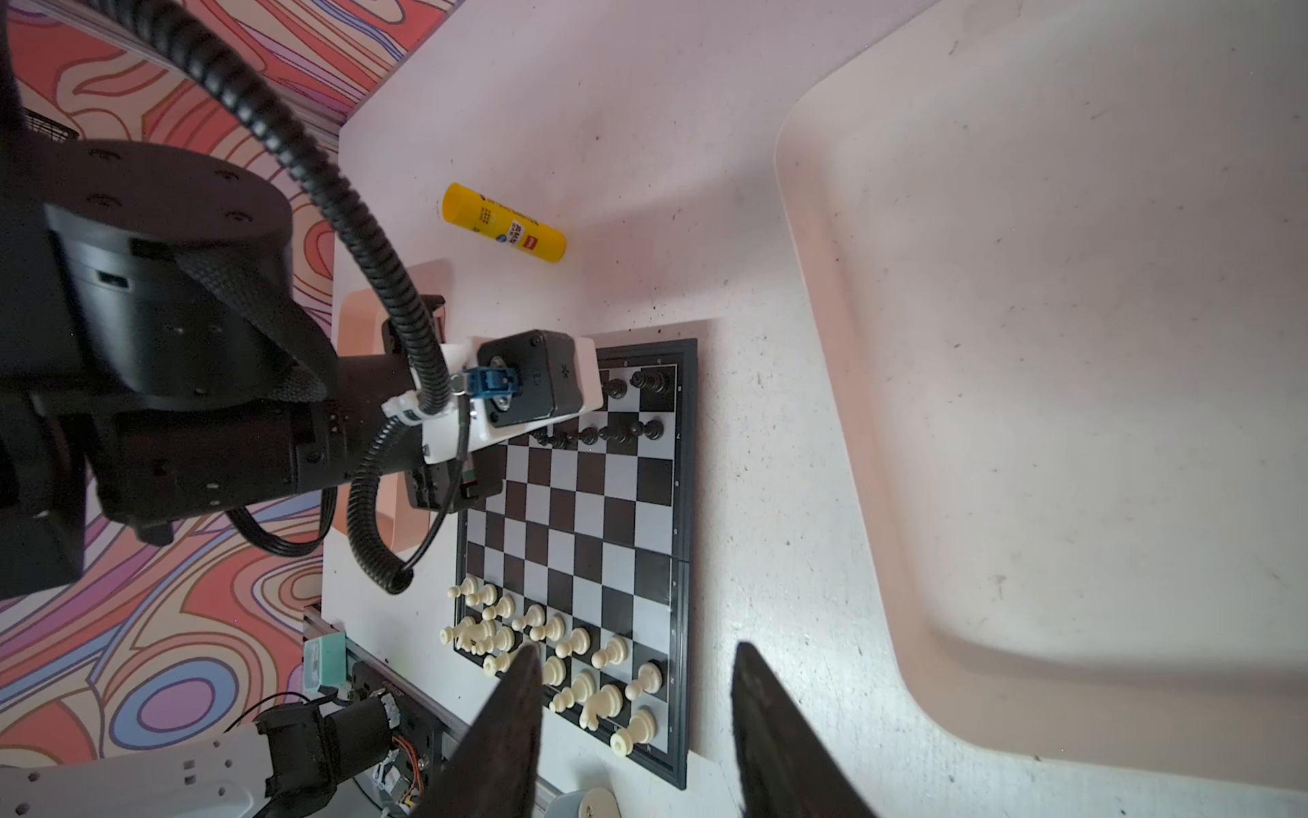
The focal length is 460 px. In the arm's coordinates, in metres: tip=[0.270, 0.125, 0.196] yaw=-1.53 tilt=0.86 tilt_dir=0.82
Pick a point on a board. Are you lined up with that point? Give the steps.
Board: pixel (579, 540)
Spot straight below the gripper: (848, 541)
Error right in the image ≈ -0.176 m
Error up in the image ≈ -0.014 m
Image right, in the arm's axes = (cos(yaw), sin(yaw)) = (cos(-1.53), sin(-1.53)) = (0.041, -0.999)
Image up, in the arm's axes = (-sin(yaw), cos(yaw)) = (0.999, 0.041)
Move = error right × image right + error up × image up = -0.176 × (0.041, -0.999) + (-0.014) × (0.999, 0.041) = (-0.021, 0.175) m
New position = tip + move = (0.270, 0.125) + (-0.021, 0.175) = (0.249, 0.300) m
Length of the move = √((-0.021)² + 0.175²) = 0.176 m
Lined up (within 0.02 m)? 0.176 ≥ 0.02, so no
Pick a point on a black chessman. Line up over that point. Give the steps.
Black chessman: pixel (651, 382)
Spot straight below the gripper: (848, 541)
Error right in the image ≈ -0.107 m
Error up in the image ≈ 0.085 m
Image right, in the arm's axes = (cos(yaw), sin(yaw)) = (cos(-1.53), sin(-1.53)) = (0.041, -0.999)
Image up, in the arm's axes = (-sin(yaw), cos(yaw)) = (0.999, 0.041)
Move = error right × image right + error up × image up = -0.107 × (0.041, -0.999) + 0.085 × (0.999, 0.041) = (0.081, 0.110) m
New position = tip + move = (0.270, 0.125) + (0.081, 0.110) = (0.351, 0.235) m
Length of the move = √(0.081² + 0.110²) = 0.137 m
Already lined up (within 0.02 m)? 0.137 ≥ 0.02, so no
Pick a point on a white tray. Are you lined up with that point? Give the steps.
White tray: pixel (1042, 174)
Spot straight below the gripper: (848, 541)
Error right in the image ≈ 0.085 m
Error up in the image ≈ 0.152 m
Image right, in the arm's axes = (cos(yaw), sin(yaw)) = (cos(-1.53), sin(-1.53)) = (0.041, -0.999)
Image up, in the arm's axes = (-sin(yaw), cos(yaw)) = (0.999, 0.041)
Move = error right × image right + error up × image up = 0.085 × (0.041, -0.999) + 0.152 × (0.999, 0.041) = (0.155, -0.079) m
New position = tip + move = (0.270, 0.125) + (0.155, -0.079) = (0.425, 0.046) m
Length of the move = √(0.155² + (-0.079)²) = 0.174 m
Lined up (within 0.02 m)? 0.174 ≥ 0.02, so no
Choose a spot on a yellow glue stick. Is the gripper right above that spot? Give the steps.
Yellow glue stick: pixel (470, 211)
Spot straight below the gripper: (848, 541)
Error right in the image ≈ -0.210 m
Error up in the image ≈ 0.199 m
Image right, in the arm's axes = (cos(yaw), sin(yaw)) = (cos(-1.53), sin(-1.53)) = (0.041, -0.999)
Image up, in the arm's axes = (-sin(yaw), cos(yaw)) = (0.999, 0.041)
Move = error right × image right + error up × image up = -0.210 × (0.041, -0.999) + 0.199 × (0.999, 0.041) = (0.190, 0.218) m
New position = tip + move = (0.270, 0.125) + (0.190, 0.218) = (0.460, 0.343) m
Length of the move = √(0.190² + 0.218²) = 0.289 m
Lined up (within 0.02 m)? 0.289 ≥ 0.02, so no
